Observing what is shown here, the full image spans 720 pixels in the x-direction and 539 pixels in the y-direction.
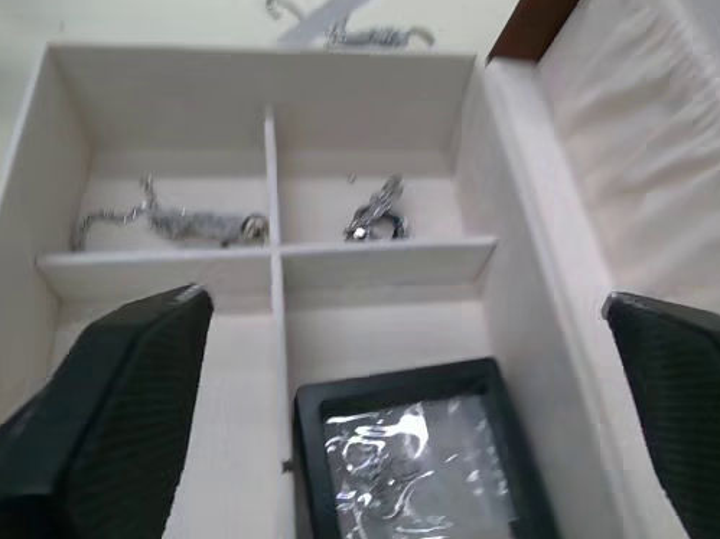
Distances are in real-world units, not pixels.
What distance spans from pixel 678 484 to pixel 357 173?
0.566ft

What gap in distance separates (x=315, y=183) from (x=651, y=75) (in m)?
0.125

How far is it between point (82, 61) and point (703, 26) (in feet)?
0.645

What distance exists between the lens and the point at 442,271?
0.677 feet

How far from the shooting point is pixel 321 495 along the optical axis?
5.89 inches

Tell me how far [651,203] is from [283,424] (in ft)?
0.425

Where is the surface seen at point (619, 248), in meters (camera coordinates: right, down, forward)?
(0.081, -0.006, 0.173)

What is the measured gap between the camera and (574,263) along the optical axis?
0.173 meters

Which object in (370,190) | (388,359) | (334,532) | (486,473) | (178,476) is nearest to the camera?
(178,476)

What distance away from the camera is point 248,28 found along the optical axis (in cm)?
29.1

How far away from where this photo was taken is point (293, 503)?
0.155m

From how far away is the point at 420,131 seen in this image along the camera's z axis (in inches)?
8.88

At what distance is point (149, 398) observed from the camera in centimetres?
7.2

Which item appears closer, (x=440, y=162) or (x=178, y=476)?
(x=178, y=476)

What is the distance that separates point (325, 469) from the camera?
15.4 cm

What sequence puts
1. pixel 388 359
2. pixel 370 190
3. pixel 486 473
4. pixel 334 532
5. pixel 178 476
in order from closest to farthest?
pixel 178 476 < pixel 334 532 < pixel 486 473 < pixel 388 359 < pixel 370 190

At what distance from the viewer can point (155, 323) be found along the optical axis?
76mm

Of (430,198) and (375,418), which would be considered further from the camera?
(430,198)

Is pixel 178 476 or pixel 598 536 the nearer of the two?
pixel 178 476

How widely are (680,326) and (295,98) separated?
165mm

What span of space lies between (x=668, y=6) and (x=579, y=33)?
0.116 feet

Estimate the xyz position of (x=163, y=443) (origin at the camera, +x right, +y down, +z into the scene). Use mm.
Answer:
(-27, 24, 77)

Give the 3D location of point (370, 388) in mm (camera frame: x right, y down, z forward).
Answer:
(3, 35, 166)
